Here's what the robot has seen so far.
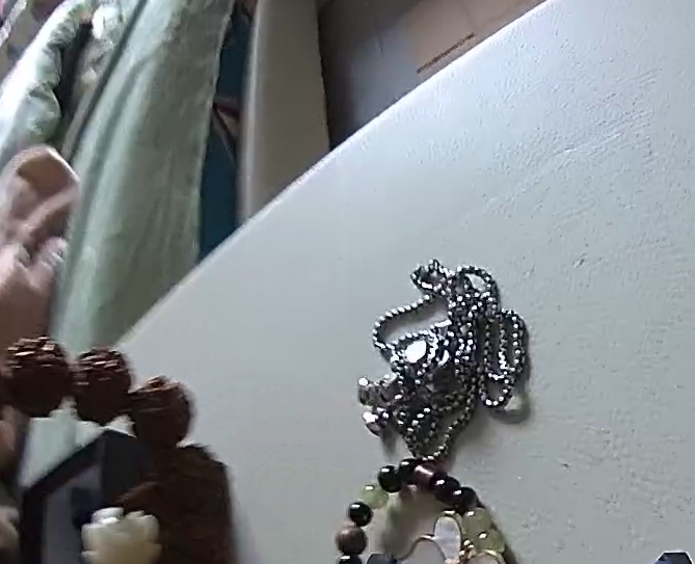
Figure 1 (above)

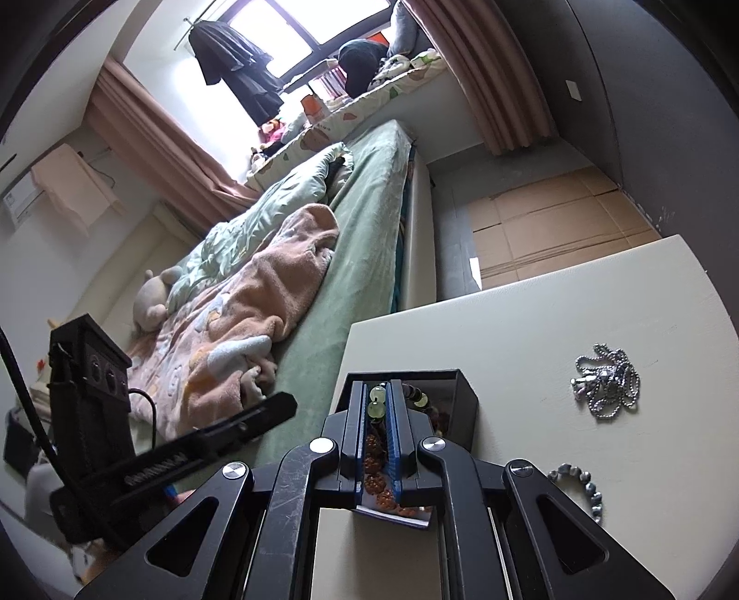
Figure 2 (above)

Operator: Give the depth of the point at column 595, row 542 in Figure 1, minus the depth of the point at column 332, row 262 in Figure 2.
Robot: -15.7 inches
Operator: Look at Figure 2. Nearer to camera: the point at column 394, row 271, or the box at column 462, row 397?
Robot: the box at column 462, row 397
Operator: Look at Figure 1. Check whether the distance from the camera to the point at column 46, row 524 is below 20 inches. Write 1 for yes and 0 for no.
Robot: 1
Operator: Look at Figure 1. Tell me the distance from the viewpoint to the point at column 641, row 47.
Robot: ~7.5 inches
